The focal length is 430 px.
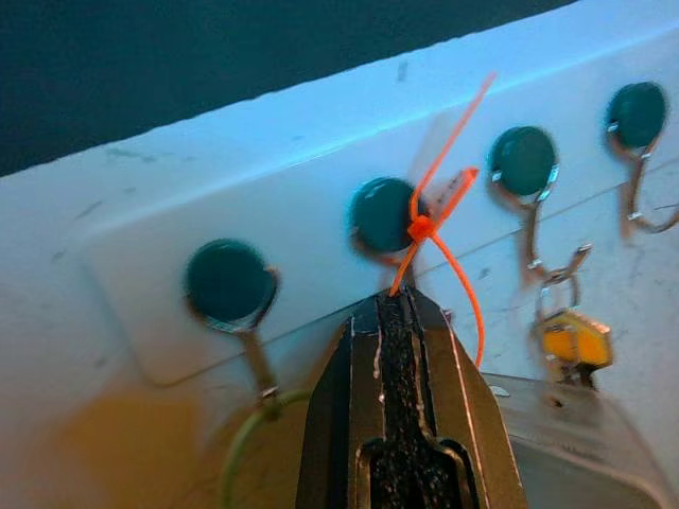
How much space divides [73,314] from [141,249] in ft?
0.07

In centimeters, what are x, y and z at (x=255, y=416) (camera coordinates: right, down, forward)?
(-2.2, 4.1, 10.9)

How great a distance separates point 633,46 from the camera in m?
0.12

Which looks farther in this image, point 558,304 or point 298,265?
point 558,304

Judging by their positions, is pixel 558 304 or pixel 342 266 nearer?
pixel 342 266

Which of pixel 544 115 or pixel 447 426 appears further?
pixel 544 115

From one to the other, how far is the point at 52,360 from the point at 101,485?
3.3 cm

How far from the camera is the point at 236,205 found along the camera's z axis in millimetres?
101

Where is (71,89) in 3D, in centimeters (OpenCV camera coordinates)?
(-5.8, -3.5, 9.2)

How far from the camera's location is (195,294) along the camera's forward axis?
9.9cm

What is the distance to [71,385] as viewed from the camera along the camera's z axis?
0.320ft

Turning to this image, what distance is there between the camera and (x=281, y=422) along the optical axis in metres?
0.11

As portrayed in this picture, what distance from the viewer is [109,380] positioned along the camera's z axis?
99 mm

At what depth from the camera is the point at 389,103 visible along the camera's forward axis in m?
0.11

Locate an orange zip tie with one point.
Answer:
(421, 229)

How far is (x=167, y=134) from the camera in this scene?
0.320 ft

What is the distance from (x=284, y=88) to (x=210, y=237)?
0.04 metres

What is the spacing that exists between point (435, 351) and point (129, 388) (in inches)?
2.82
